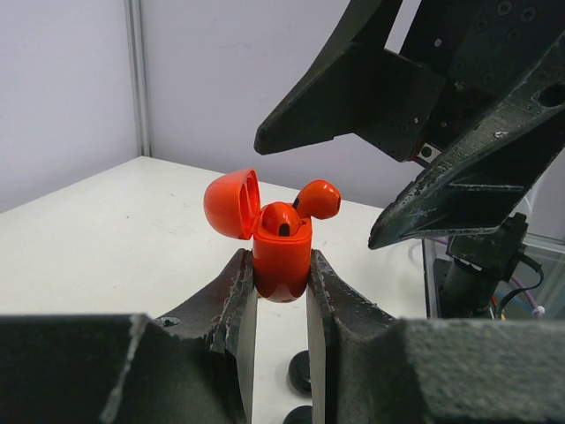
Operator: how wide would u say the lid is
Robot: About 2.1 cm
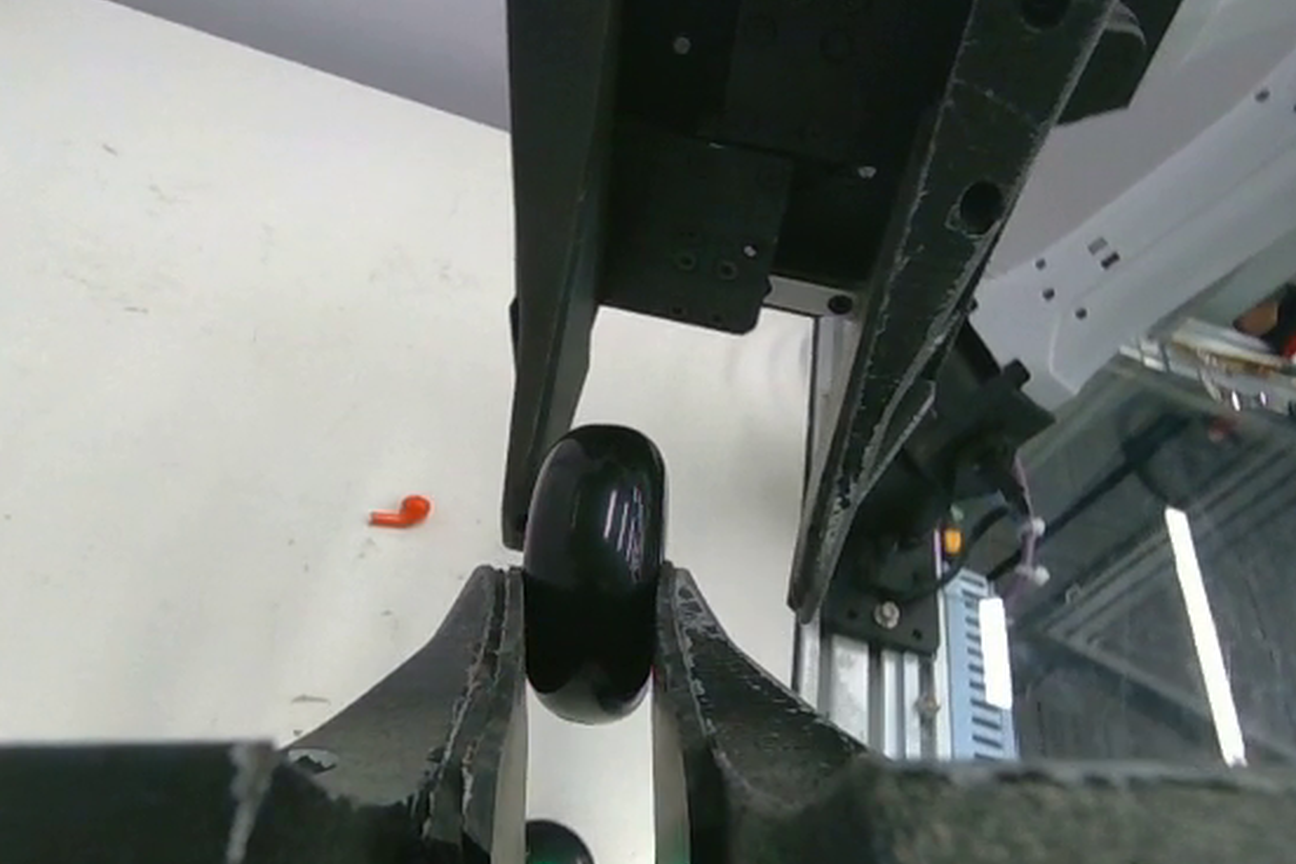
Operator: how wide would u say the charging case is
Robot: About 2.0 cm
